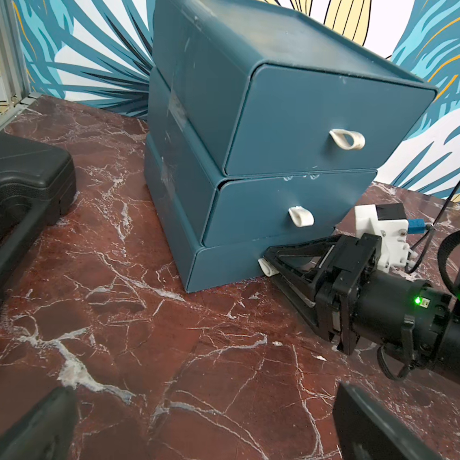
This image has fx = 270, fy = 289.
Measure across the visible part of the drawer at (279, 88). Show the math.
True span ≈ 21.3 cm
Edge pixels: (171, 88), (435, 88)
Apparent span = 435 - 171 = 264 px
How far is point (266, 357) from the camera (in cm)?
28.6
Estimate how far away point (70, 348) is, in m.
0.248
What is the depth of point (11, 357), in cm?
23.3
